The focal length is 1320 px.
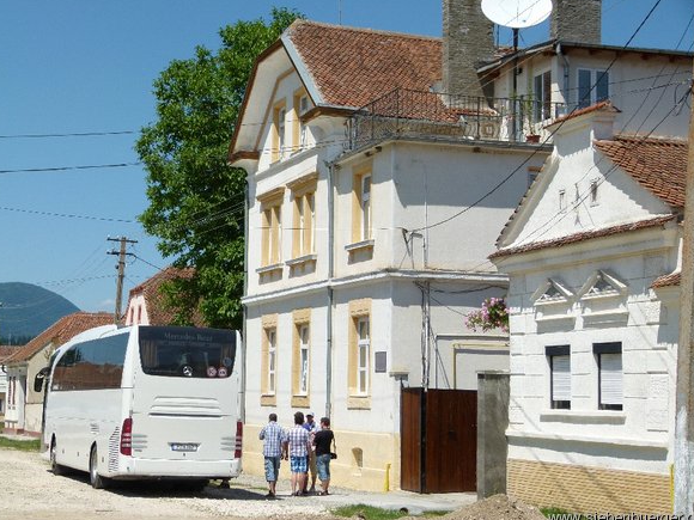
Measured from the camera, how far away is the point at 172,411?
25.3 metres

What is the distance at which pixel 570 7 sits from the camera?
31.4 meters

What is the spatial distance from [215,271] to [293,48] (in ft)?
37.5

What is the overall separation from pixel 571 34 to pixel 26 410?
173ft

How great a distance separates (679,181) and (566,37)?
479 inches

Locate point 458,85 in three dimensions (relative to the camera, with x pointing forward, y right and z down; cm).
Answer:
(3231, 274, -429)

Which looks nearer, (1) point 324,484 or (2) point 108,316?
(1) point 324,484

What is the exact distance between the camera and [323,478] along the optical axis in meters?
27.0

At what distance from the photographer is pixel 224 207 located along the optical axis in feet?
142

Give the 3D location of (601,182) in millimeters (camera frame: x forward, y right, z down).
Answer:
(20763, 4009, -1226)

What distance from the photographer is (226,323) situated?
141 feet

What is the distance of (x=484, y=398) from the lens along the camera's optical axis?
24.2 meters

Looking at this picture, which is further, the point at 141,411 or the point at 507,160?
the point at 507,160

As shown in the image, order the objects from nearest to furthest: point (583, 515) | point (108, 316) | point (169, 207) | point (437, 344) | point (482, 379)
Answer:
1. point (583, 515)
2. point (482, 379)
3. point (437, 344)
4. point (169, 207)
5. point (108, 316)

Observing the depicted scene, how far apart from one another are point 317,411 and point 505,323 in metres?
7.78

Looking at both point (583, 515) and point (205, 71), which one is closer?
point (583, 515)

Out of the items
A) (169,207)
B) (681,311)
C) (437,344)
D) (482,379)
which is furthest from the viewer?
(169,207)

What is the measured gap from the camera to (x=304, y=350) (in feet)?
112

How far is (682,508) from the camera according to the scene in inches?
650

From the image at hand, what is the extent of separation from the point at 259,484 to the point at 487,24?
12653mm

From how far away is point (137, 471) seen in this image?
25.0 metres

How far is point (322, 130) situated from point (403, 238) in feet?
16.1

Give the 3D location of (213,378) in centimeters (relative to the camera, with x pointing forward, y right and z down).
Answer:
(2577, -261, 232)
